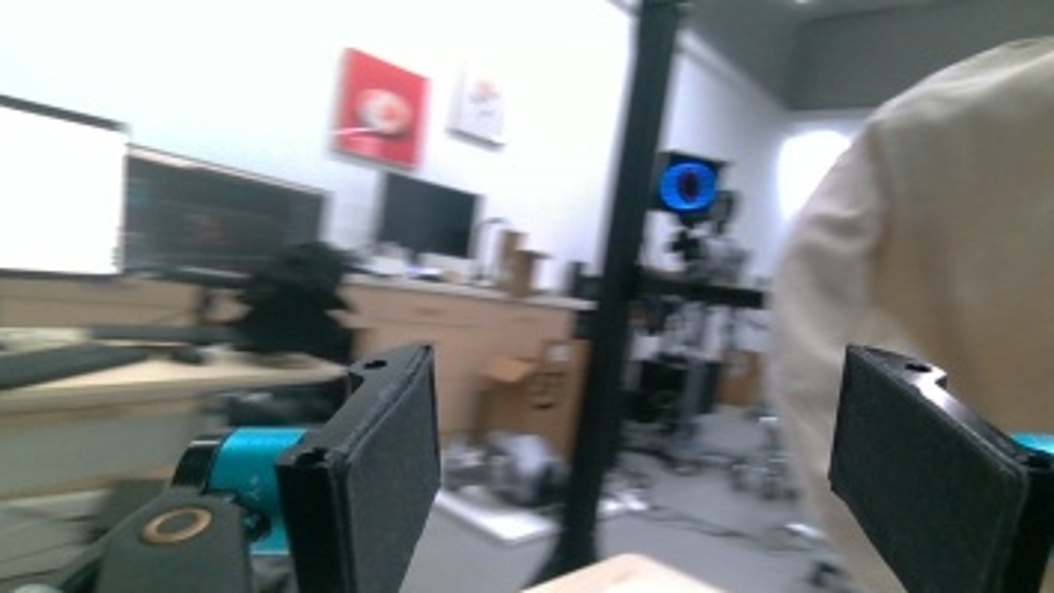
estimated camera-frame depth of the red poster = 3.27 meters
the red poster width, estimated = 0.44 meters
